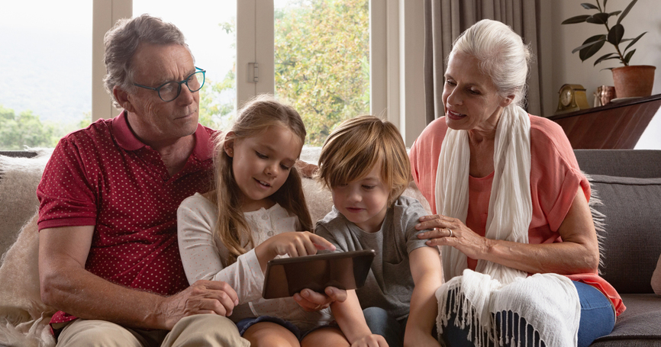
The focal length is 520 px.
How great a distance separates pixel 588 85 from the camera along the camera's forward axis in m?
3.23

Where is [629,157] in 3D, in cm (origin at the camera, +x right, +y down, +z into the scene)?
(118, -6, 206)

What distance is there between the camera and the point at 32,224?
1.42 m

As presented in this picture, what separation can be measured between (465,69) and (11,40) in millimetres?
2589

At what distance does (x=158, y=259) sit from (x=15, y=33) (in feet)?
7.39

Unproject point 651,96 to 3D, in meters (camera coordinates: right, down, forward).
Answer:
(1.52, -0.37, 2.48)

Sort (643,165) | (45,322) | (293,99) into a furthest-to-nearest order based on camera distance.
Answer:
(293,99) > (643,165) > (45,322)

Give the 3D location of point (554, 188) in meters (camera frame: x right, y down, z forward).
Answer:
(0.65, 0.04, 1.52)

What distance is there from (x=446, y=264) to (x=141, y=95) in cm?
102

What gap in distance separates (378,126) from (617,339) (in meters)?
0.77

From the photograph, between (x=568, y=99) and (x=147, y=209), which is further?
(x=568, y=99)

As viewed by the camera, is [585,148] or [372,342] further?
[585,148]

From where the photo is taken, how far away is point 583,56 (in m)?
2.87

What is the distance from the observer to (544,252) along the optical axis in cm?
146

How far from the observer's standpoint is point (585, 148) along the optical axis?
282 cm

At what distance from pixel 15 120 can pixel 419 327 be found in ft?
8.83

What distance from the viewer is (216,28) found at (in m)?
3.17

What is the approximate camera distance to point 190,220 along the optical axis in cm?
132

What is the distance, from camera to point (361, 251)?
3.51ft

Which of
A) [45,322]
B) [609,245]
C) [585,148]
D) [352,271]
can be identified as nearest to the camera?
[352,271]

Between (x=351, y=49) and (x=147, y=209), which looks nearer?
(x=147, y=209)

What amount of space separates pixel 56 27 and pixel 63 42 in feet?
0.30

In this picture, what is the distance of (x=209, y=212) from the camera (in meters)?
1.36
